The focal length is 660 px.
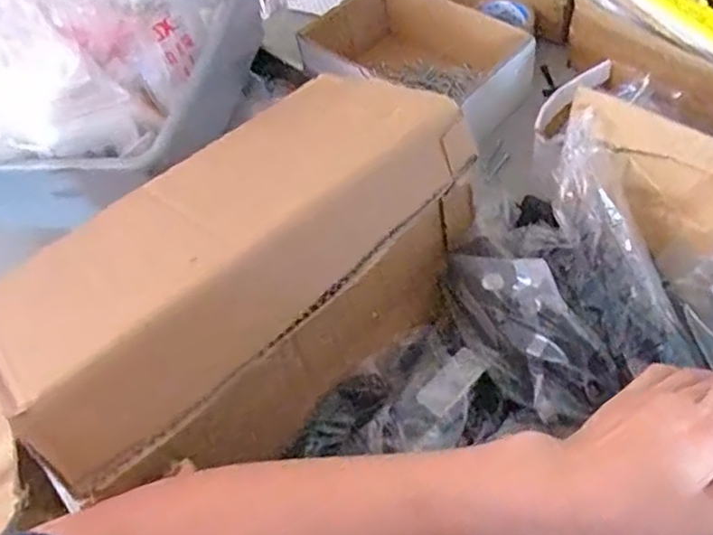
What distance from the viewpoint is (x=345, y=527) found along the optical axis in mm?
359

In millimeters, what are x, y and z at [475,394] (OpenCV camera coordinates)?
(95, 98, 527)

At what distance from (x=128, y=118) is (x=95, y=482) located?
323 millimetres

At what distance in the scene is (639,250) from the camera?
1.673ft

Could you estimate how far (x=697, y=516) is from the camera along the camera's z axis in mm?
336

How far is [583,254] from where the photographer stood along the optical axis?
20.36 inches

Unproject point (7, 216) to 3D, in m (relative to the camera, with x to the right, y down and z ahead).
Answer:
(-0.386, -0.061, 0.787)

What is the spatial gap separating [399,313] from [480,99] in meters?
0.280

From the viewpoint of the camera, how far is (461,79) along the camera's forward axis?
83.2cm

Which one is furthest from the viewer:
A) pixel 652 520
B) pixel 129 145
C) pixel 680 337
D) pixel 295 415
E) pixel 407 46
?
pixel 407 46

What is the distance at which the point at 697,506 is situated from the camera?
33.6 centimetres

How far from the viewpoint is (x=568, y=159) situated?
0.551m

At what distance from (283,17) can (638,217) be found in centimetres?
73.3

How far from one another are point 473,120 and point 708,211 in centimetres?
29.4

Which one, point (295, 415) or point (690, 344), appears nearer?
point (690, 344)

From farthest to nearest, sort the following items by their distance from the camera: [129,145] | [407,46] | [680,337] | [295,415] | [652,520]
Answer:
[407,46] → [129,145] → [295,415] → [680,337] → [652,520]

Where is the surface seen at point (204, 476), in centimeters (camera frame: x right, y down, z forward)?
(-7.8, 10.9, 38.1)

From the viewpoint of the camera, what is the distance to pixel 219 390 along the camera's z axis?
45.8cm

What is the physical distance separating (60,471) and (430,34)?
678 millimetres

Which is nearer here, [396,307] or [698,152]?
[698,152]

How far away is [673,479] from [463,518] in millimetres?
110

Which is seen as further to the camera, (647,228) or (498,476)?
(647,228)

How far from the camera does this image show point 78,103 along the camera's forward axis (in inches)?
24.08
